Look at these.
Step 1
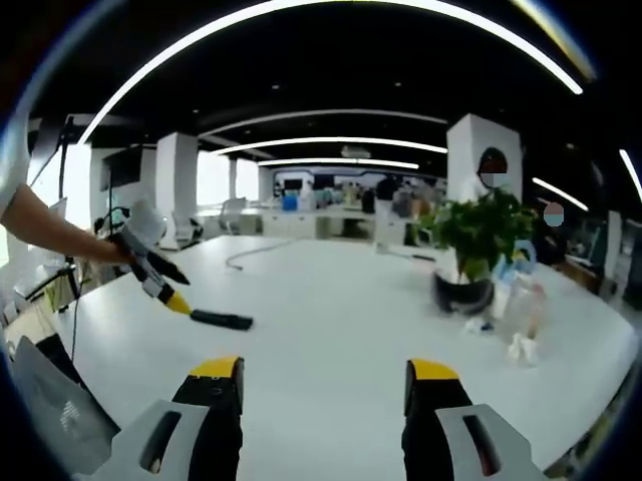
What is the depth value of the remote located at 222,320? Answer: 38.3 cm
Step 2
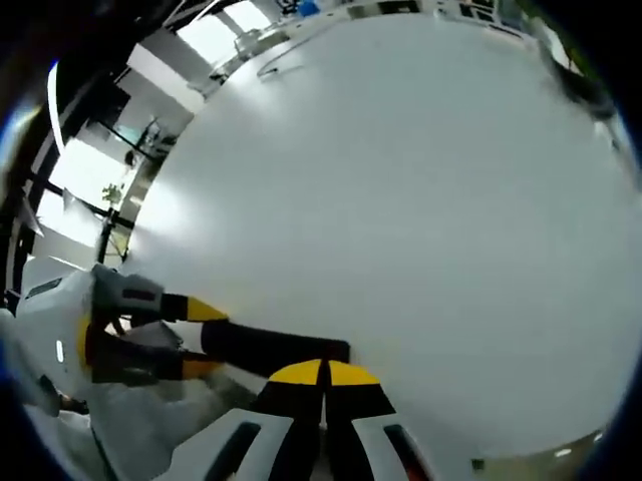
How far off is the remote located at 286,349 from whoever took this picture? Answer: 13.2 cm
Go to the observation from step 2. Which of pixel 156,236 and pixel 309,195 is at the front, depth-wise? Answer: Pixel 309,195
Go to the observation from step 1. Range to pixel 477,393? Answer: 20.4 cm
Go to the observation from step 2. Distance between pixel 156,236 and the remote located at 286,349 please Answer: 40.1 cm
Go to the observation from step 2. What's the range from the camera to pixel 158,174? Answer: 53.9 cm
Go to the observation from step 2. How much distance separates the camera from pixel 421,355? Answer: 11.0 cm
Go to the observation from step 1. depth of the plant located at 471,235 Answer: 41.8 cm
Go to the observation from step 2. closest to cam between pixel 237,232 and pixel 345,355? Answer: Pixel 345,355
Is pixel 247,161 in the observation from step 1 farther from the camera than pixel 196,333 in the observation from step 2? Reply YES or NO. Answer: YES
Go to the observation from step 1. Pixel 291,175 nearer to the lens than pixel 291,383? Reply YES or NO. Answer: NO
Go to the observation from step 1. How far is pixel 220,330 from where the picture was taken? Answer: 36.8 cm
